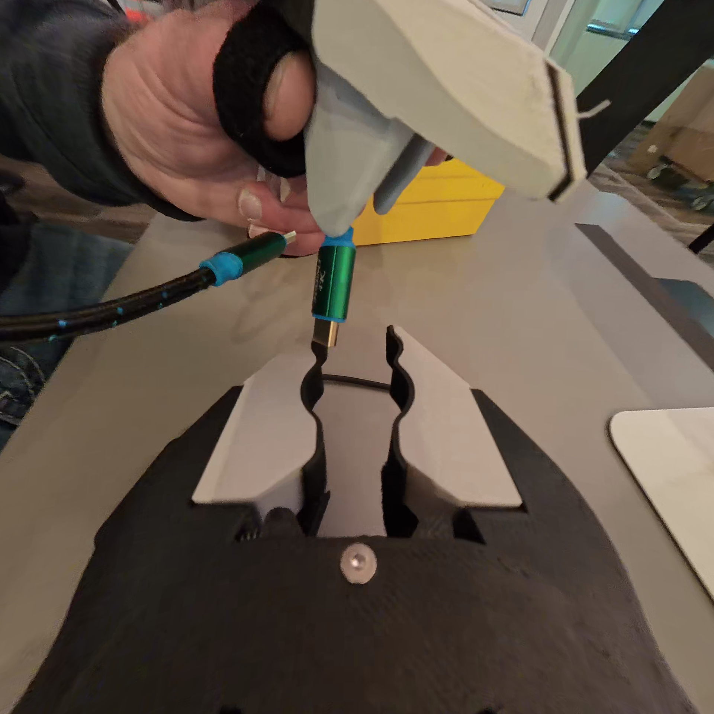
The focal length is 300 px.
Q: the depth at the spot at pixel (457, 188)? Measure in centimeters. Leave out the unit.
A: 32.2
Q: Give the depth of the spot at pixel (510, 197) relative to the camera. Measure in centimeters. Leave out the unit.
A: 49.7
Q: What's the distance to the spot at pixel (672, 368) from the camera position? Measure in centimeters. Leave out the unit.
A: 29.9
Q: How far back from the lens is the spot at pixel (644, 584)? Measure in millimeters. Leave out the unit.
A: 178
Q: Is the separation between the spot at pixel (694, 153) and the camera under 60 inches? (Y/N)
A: N
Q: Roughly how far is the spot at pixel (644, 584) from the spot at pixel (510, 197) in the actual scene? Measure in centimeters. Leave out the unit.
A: 51.9
